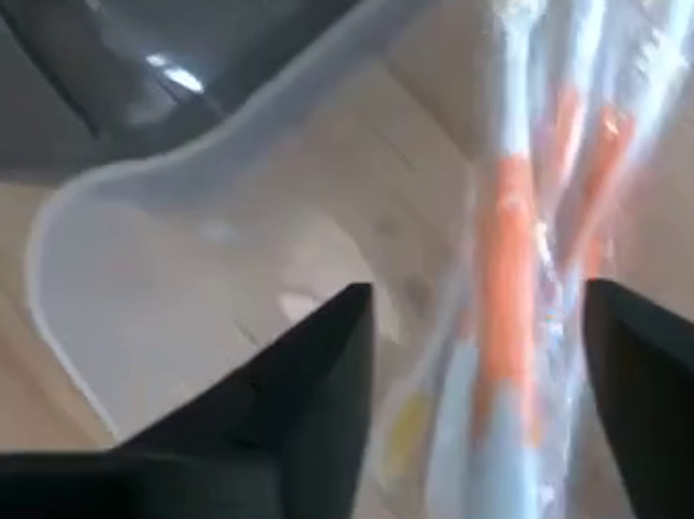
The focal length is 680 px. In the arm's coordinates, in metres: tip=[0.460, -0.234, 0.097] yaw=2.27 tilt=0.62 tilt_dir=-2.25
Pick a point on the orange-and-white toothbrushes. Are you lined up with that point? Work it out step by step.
Orange-and-white toothbrushes: at (517, 211)
Spot straight below the gripper: (492, 313)
Error right in the picture ~ 0.005 m
Error up in the picture ~ 0.020 m
Picture right, in the arm's axes = (cos(yaw), sin(yaw)) = (cos(2.27), sin(2.27)) = (-0.644, 0.765)
Picture up, in the arm's axes = (-sin(yaw), cos(yaw)) = (-0.765, -0.644)
Move = error right * picture right + error up * picture up = 0.005 * (-0.644, 0.765) + 0.020 * (-0.765, -0.644) = (-0.019, -0.009) m
New position = tip + move = (0.460, -0.234) + (-0.019, -0.009) = (0.441, -0.243) m
Distance to move = sqrt((-0.019)**2 + (-0.009)**2) = 0.021 m
Lined up (within 0.02 m)? 0.021 >= 0.02, so no
